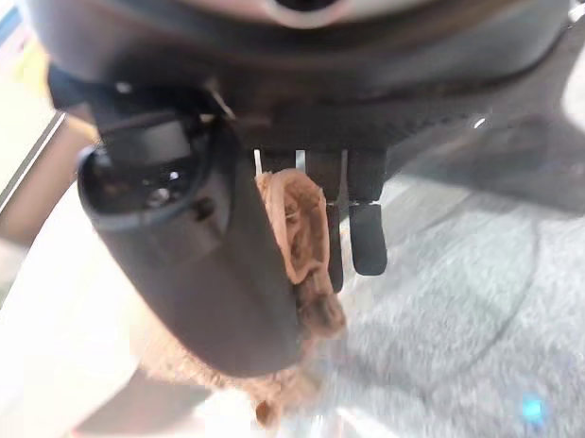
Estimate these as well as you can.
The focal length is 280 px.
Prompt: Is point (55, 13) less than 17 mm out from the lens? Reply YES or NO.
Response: NO.

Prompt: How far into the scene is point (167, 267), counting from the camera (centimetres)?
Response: 6.1 cm.

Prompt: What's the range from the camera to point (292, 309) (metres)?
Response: 0.089 m.

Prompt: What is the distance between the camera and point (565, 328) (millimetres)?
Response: 345 mm.

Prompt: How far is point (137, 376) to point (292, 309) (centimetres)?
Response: 22.4 cm.

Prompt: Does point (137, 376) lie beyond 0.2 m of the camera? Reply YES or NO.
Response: YES.

